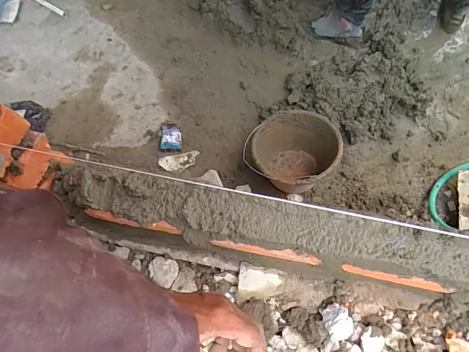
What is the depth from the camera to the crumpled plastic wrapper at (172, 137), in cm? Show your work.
Edges: (170, 123), (170, 151)
True size across the line of sight ≈ 9.3 cm
Size in the image = 151 - 123 = 28 px
Focal length ≈ 320 px
Depth = focal length * true size / size in the image = 320 * 9.3 / 28 = 106.3 cm
